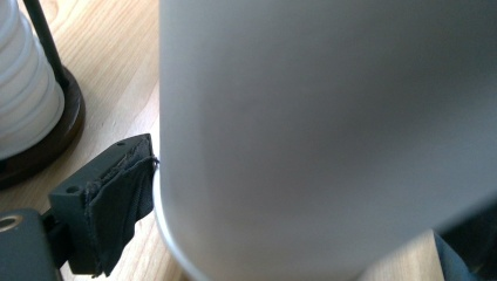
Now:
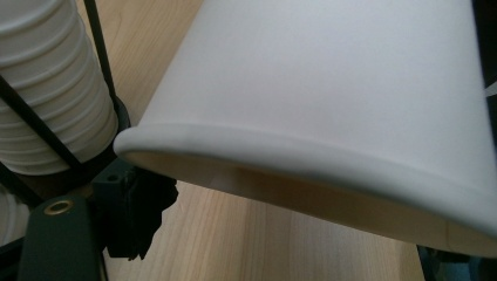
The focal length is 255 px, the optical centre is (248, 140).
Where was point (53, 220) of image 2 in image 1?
on the gripper
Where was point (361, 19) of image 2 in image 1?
out of view
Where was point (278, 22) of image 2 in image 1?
out of view
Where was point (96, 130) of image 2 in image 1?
[19, 114]
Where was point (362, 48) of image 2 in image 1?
out of view
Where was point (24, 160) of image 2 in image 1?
out of view
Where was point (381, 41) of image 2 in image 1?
out of view
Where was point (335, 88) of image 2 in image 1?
out of view
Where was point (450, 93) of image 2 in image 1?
out of view
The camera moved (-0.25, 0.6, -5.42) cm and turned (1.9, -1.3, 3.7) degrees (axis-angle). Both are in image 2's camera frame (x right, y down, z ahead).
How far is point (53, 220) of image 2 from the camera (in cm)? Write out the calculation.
Match in image 1: it moves with the camera, so can't triangulate
Depth ≈ 6.1 cm
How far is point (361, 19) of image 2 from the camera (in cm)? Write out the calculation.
Match in image 1: out of view, so can't triangulate
Depth ≈ 5.3 cm
